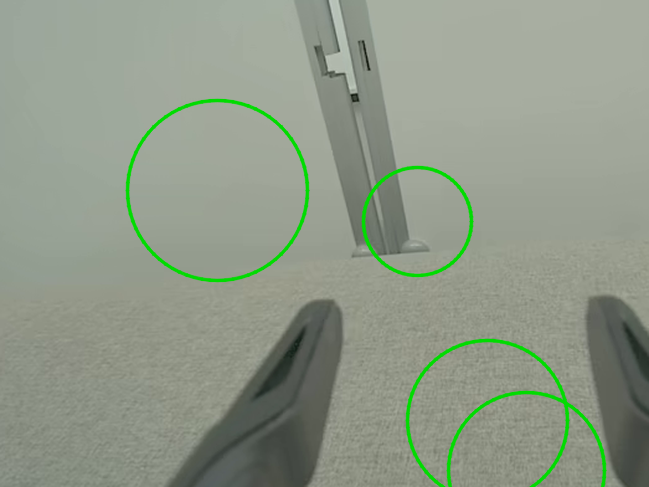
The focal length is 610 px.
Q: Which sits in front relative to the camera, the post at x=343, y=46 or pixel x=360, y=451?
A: pixel x=360, y=451
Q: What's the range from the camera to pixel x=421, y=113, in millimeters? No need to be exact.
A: about 750 mm
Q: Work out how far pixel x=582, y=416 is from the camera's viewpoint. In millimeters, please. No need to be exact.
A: about 270 mm
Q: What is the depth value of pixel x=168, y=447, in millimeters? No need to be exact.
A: about 327 mm
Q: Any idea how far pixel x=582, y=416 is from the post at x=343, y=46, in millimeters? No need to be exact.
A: about 581 mm
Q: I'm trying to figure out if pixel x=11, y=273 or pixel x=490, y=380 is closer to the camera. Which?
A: pixel x=490, y=380
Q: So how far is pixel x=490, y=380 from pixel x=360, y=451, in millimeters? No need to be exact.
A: about 77 mm
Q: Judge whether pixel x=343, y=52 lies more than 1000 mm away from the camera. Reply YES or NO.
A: NO
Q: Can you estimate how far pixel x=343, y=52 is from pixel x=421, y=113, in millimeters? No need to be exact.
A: about 117 mm
